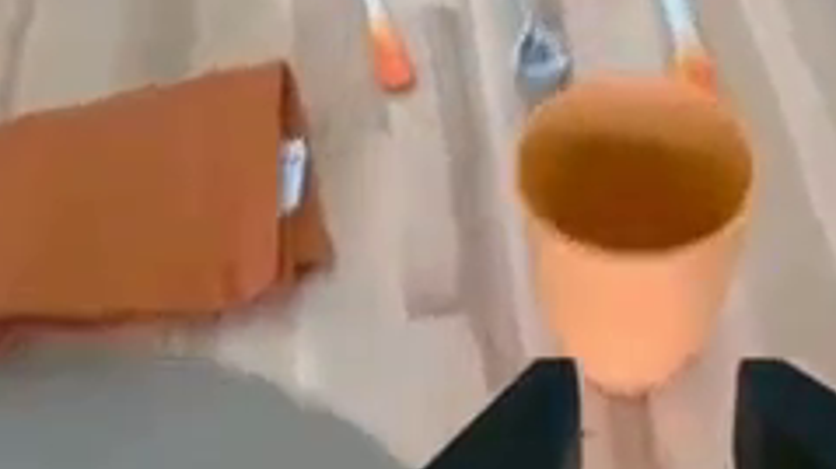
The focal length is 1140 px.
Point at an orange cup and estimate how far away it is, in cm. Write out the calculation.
Pixel: (631, 148)
Endpoints: (634, 78), (634, 393)
Span in pixels = 393 − 78 = 315 px
Real span ≈ 11.5 cm
Distance = focal length × real span ÷ span in pixels = 1140 × 11.5 ÷ 315 = 41.6 cm
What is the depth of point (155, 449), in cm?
41.5
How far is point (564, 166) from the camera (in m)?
0.40
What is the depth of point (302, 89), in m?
0.53
